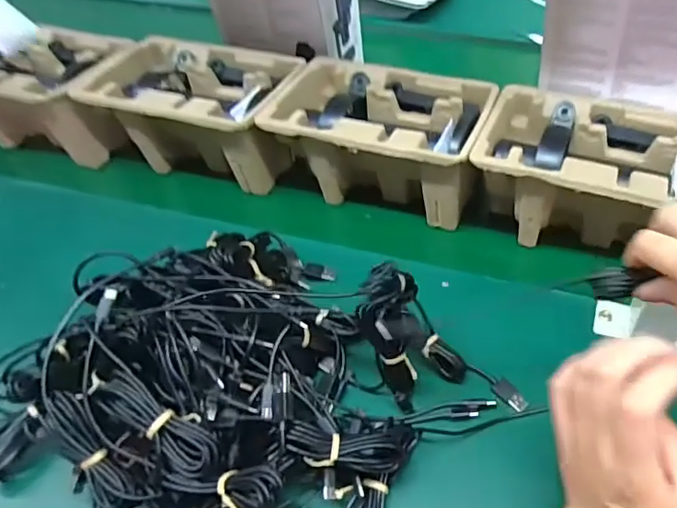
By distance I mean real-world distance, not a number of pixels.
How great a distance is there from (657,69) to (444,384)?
0.38 meters

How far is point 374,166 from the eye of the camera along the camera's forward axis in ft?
1.93

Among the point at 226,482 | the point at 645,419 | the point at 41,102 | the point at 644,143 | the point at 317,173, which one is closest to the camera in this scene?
the point at 645,419

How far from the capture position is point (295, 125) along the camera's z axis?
54.7 centimetres

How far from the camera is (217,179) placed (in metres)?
0.70

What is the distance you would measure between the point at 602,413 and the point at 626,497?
0.04m

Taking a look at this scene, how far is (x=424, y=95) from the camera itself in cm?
59.1

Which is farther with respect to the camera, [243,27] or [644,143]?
[243,27]

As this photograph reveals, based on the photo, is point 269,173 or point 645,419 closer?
point 645,419

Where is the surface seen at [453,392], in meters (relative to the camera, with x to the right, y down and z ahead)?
(0.100, 0.118, 0.433)

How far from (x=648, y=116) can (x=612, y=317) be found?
222mm

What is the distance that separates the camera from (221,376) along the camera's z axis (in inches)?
15.87

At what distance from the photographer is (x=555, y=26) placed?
1.600ft

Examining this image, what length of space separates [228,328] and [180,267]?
0.08m

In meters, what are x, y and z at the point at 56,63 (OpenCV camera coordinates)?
(-0.342, -0.239, 0.745)

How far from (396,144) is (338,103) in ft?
0.40

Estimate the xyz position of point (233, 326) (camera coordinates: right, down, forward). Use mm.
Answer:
(-76, 56, 426)

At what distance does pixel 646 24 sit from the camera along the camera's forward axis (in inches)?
17.89

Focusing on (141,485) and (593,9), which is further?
(593,9)

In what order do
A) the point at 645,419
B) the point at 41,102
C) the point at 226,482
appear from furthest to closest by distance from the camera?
the point at 41,102 > the point at 226,482 > the point at 645,419

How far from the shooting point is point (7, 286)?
70.8 centimetres

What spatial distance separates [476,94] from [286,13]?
0.929ft

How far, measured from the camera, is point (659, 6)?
0.43 m
